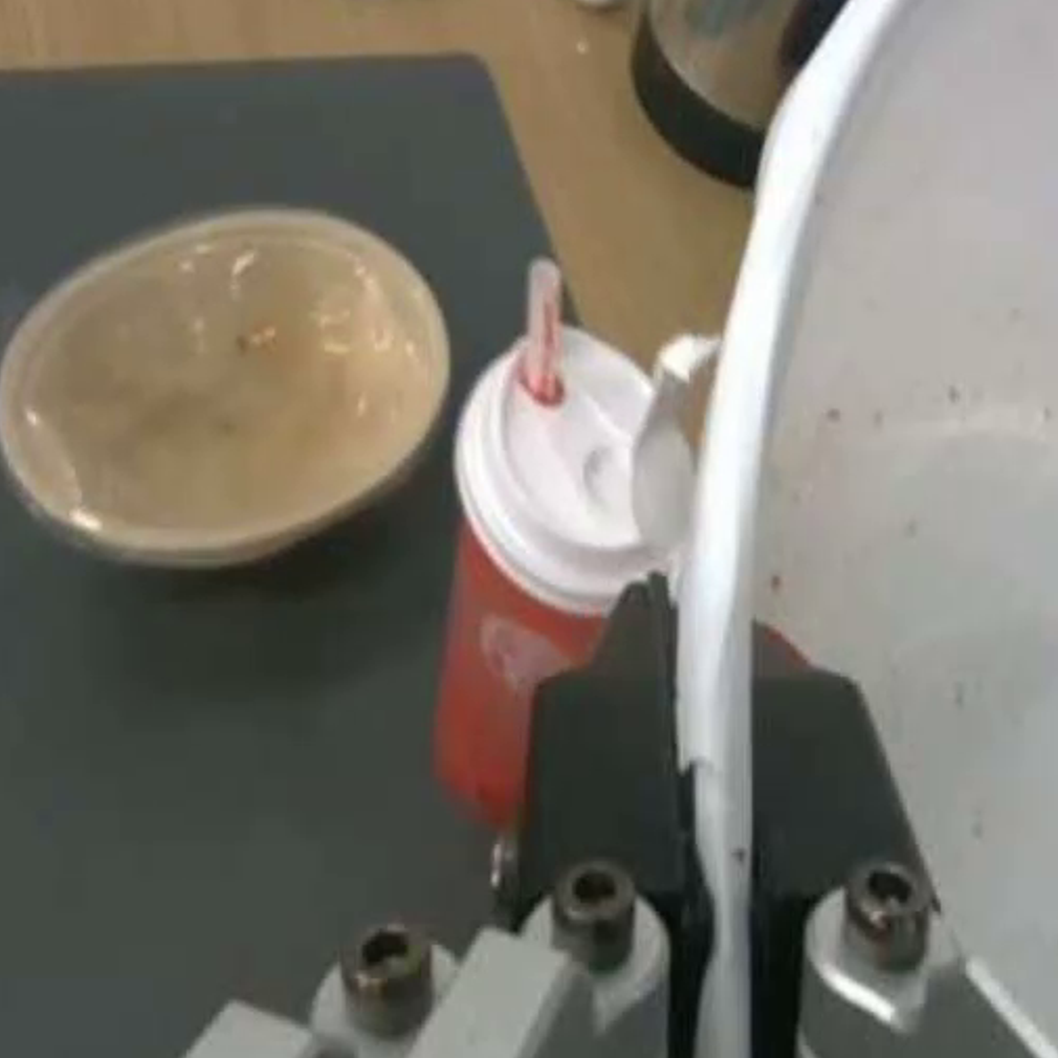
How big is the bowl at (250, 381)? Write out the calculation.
Actual size ~ 21.3 cm
Edge pixels: (4, 463), (441, 318)
Apparent size = sqrt((441 - 4)**2 + (463 - 318)**2) = 460 px
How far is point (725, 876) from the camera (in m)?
0.100
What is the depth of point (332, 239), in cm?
53.7
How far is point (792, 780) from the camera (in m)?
0.105
